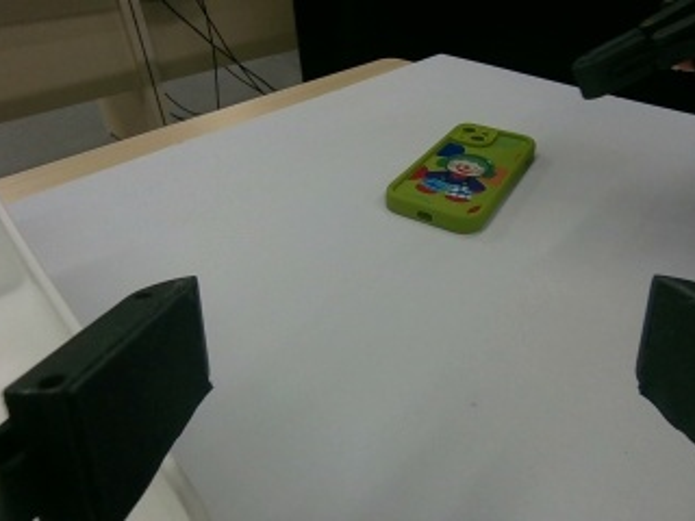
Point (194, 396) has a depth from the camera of 3.6 in.
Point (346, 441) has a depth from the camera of 8.1 in.
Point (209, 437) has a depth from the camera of 8.2 in.
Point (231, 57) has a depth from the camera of 66.8 in.
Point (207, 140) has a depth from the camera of 17.9 in.
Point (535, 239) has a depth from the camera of 12.4 in.
